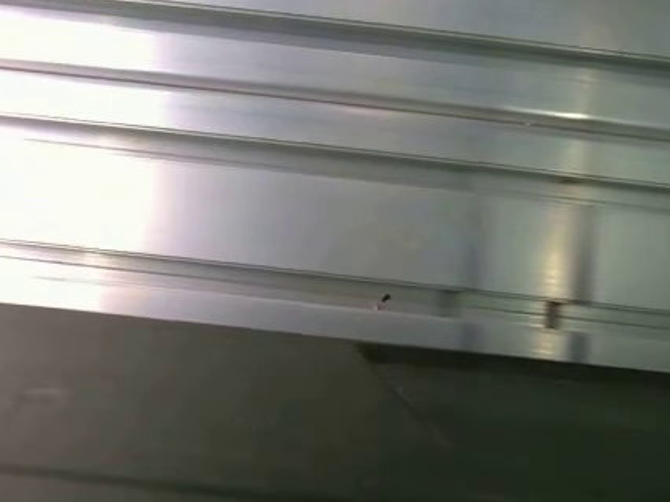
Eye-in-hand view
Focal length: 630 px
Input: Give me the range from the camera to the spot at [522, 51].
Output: approx. 21.6cm
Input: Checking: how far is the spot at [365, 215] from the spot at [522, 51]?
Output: approx. 7.6cm
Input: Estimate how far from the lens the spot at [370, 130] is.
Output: approx. 21.4cm
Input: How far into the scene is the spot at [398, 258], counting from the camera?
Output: approx. 21.4cm
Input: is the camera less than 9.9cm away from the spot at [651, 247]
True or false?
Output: false
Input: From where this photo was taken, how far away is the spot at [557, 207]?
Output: approx. 21.6cm
